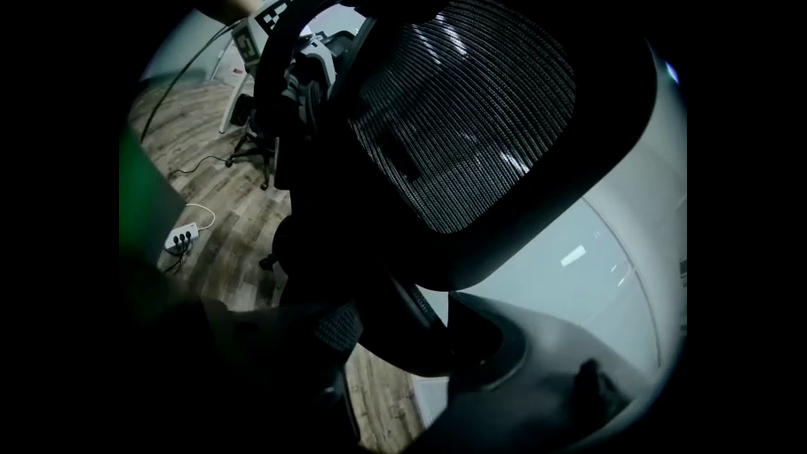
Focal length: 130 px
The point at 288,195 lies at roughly 982 millimetres from the camera.
